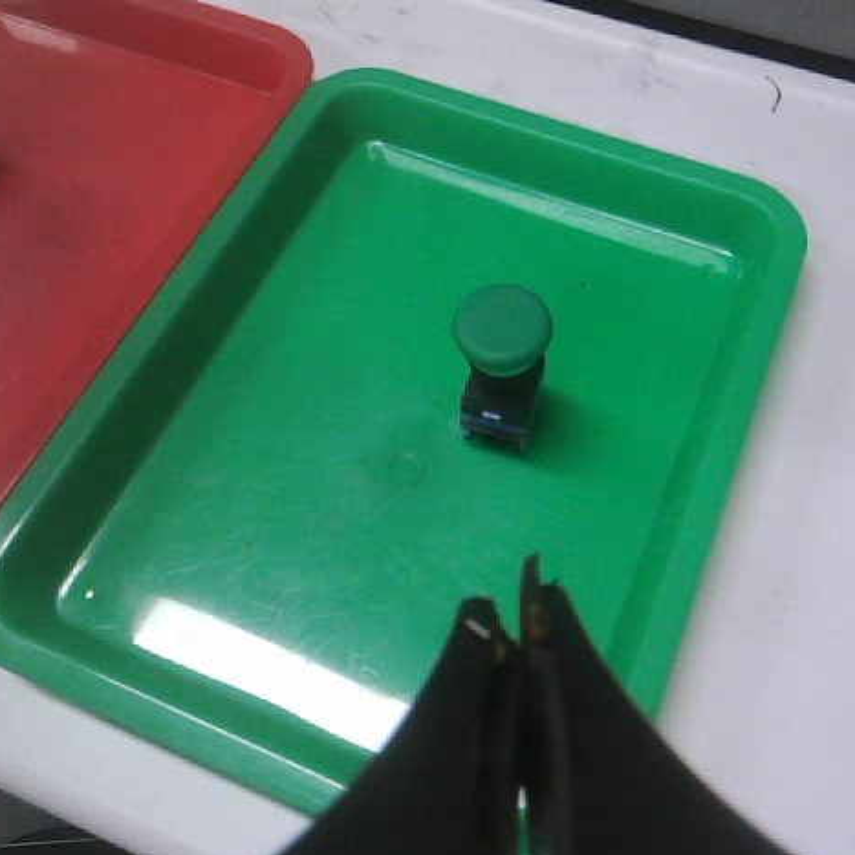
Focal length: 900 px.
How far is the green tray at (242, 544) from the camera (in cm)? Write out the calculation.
Real size ≈ 25.6 cm
Edges: (113, 359), (706, 553)
Apparent size = √((706 - 113)² + (553 - 359)²) = 624 px
Depth = focal length · real size / apparent size = 900 · 25.6 / 624 = 36.9 cm
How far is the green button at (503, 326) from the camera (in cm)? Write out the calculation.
Real size ≈ 3.7 cm
Edges: (469, 361), (535, 295)
Apparent size = √((535 - 469)² + (361 - 295)²) = 93 px
Depth = focal length · real size / apparent size = 900 · 3.7 / 93 = 35.8 cm
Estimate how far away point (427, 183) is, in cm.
46.8
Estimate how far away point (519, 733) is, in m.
0.091
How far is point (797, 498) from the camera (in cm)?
38.7
